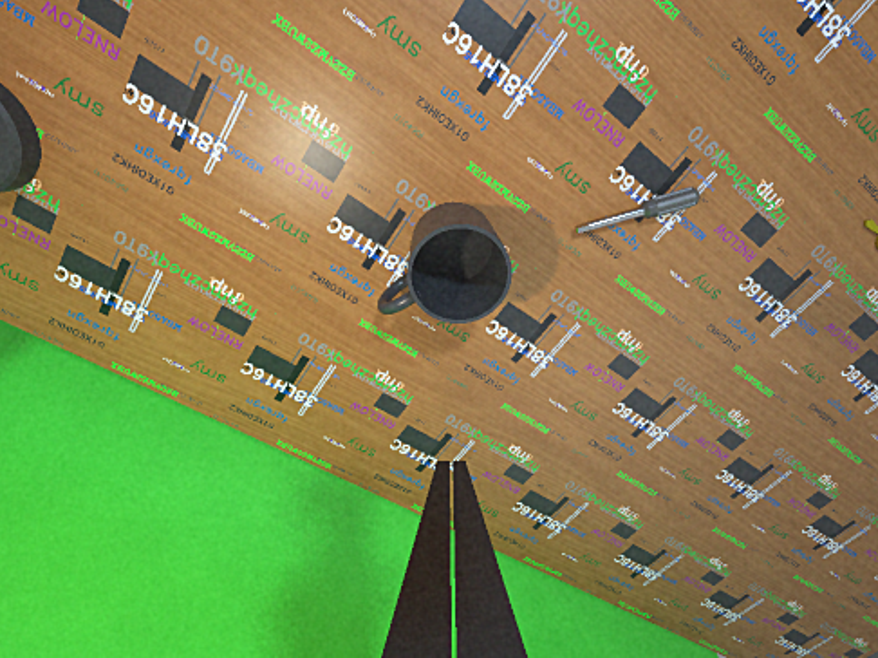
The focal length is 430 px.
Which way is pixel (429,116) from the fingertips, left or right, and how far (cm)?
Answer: left: 1.4
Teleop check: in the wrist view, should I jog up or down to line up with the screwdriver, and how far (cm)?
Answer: up: 2.1
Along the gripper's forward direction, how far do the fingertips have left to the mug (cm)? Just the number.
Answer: 27.0
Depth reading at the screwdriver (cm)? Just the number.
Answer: 35.2
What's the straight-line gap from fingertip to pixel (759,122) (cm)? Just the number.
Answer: 38.8
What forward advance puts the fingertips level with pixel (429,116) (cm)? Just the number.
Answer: 27.3
